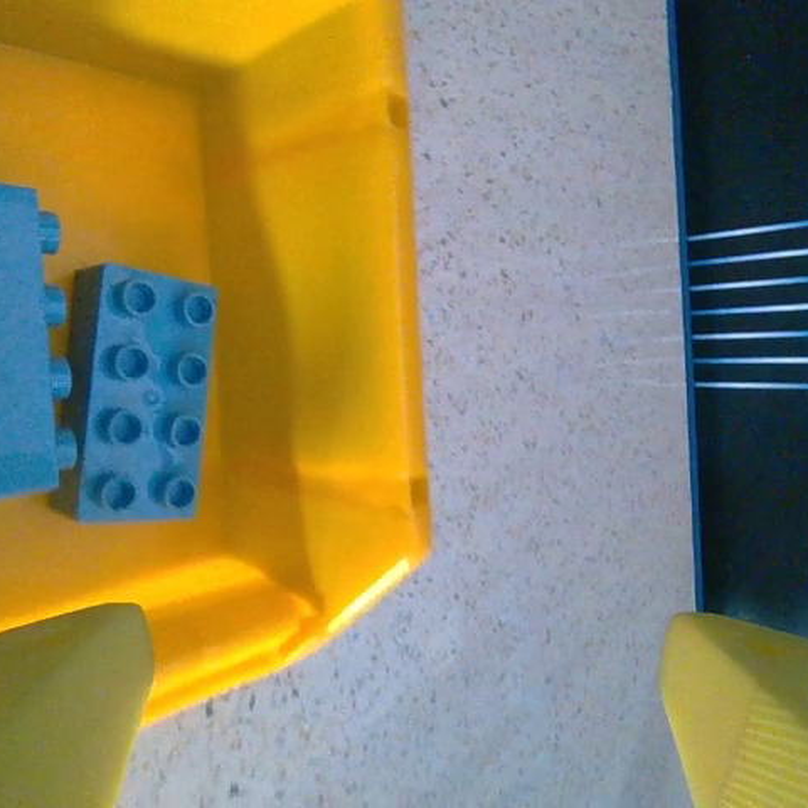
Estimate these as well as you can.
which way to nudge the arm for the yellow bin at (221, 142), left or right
From what I can see, left.
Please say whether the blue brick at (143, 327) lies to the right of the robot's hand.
No
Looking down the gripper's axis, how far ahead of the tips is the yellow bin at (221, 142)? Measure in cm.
Looks like 13 cm.
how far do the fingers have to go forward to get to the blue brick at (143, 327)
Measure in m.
That'd be 0.09 m.
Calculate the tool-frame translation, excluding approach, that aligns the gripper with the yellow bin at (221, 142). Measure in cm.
Move the gripper 5 cm left and 5 cm up.
